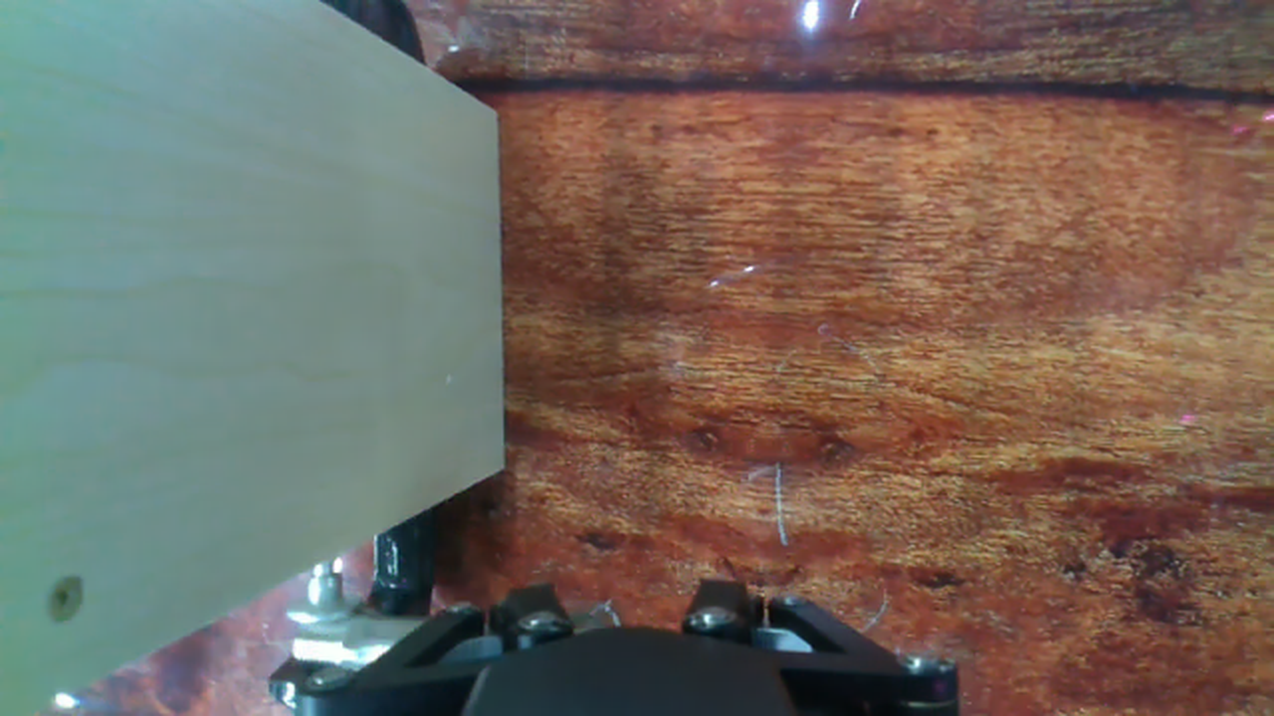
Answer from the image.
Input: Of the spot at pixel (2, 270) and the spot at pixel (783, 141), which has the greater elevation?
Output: It's the spot at pixel (2, 270).
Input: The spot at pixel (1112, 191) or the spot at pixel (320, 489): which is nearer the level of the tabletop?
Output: The spot at pixel (1112, 191) is lower.
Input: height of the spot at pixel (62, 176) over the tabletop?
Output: Its height is 24.7 cm.
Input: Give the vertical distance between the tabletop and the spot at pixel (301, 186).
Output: Its height is 16.5 cm.
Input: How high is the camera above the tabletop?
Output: The camera is at 39.5 cm.
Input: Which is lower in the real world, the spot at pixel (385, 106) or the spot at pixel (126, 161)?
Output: It's the spot at pixel (385, 106).
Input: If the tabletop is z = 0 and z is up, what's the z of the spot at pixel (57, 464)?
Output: Its height is 25.1 cm.
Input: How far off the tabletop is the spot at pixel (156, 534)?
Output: It's 22.5 cm up.
